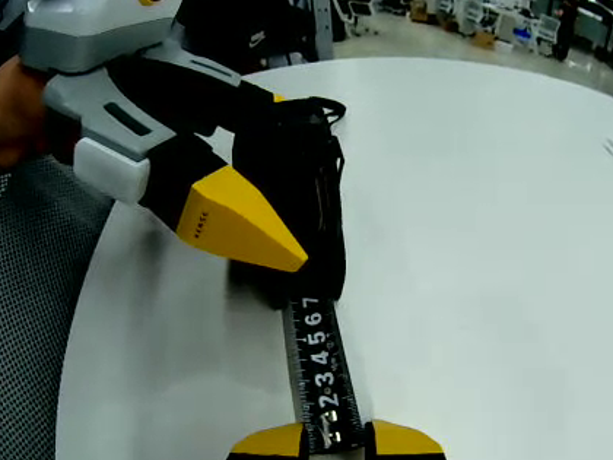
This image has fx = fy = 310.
- How wide is the boxy black tape measure located at (x=323, y=390) where the fingers would close on it in millimetres?
- 24 millimetres.
